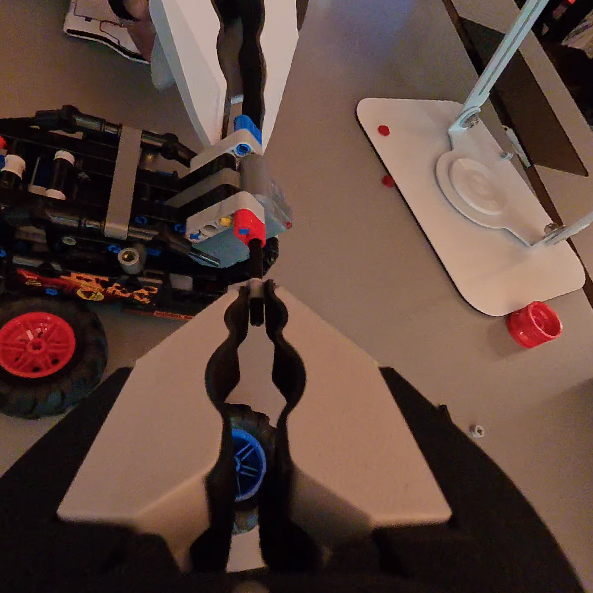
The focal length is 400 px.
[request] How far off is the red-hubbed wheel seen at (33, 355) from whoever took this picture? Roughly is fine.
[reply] 0.15 metres
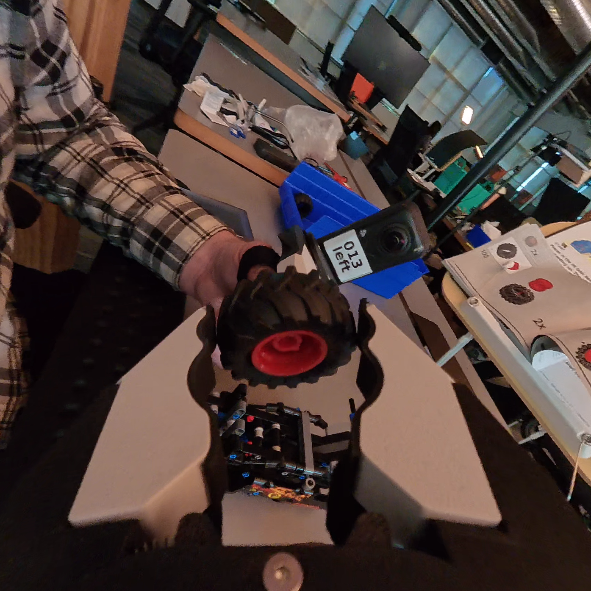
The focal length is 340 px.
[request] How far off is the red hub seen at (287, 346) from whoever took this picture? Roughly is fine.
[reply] 0.12 metres
